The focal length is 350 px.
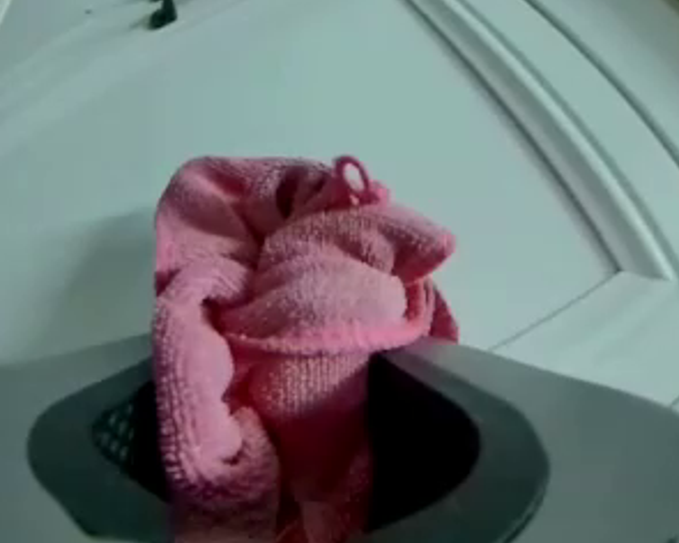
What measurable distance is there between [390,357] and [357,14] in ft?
0.505

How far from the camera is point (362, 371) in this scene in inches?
3.50

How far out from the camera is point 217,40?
0.490ft

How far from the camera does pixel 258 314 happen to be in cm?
8.4

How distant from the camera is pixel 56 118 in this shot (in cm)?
15.7

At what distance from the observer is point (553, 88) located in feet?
0.395

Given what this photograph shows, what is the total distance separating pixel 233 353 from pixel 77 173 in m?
0.145

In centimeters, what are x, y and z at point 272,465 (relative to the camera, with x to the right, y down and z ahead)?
(-1.5, 4.8, 8.4)

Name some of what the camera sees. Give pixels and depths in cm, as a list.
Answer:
- cloth (288,330): 8.2 cm

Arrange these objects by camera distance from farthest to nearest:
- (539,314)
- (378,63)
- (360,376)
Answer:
(378,63), (539,314), (360,376)

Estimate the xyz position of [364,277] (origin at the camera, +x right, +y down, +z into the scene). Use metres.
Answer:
(0.006, 0.002, 0.090)

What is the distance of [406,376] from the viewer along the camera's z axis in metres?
0.085

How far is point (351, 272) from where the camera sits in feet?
0.292

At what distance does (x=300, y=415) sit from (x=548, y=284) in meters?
0.088

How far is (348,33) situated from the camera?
139 millimetres

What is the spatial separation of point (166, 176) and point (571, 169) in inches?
6.56

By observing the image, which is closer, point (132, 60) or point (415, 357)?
point (415, 357)

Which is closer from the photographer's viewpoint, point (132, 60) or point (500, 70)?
point (500, 70)
